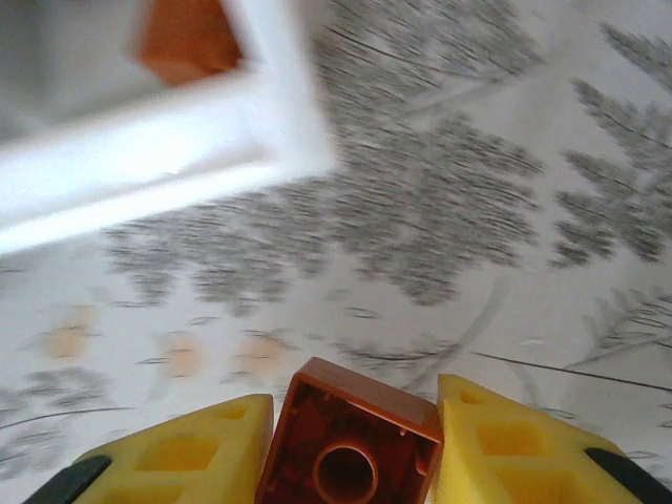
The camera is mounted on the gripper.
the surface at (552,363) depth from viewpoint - 11.0 cm.
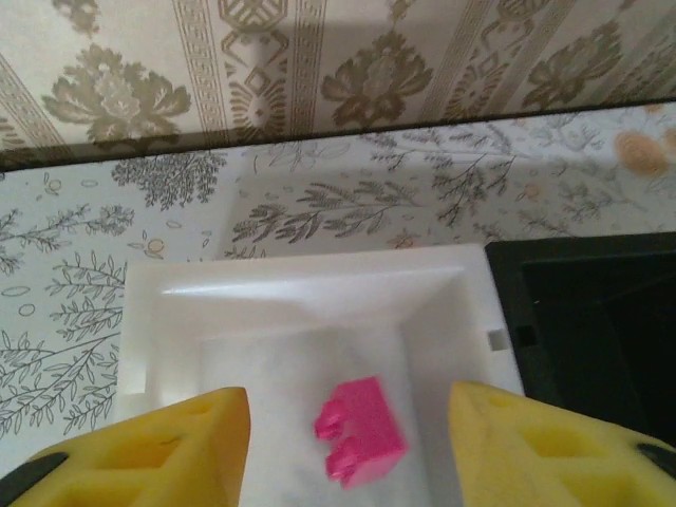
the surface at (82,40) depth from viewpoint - 17.6 cm.
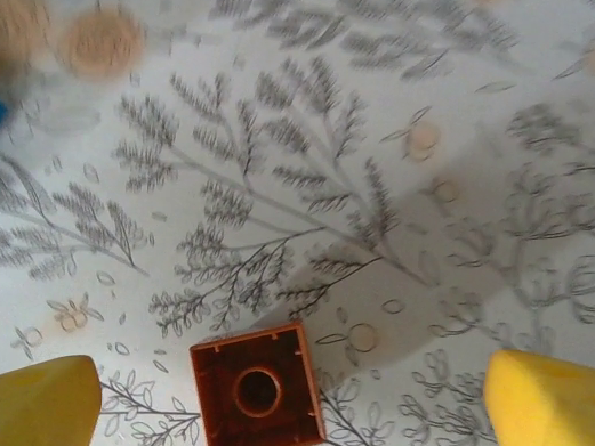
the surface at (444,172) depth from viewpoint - 14.8 cm.
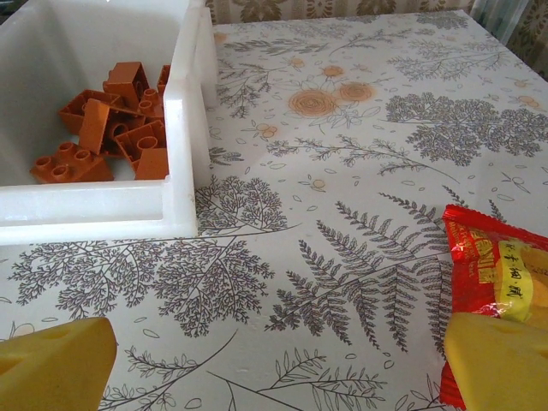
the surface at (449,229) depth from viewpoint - 17.9 cm.
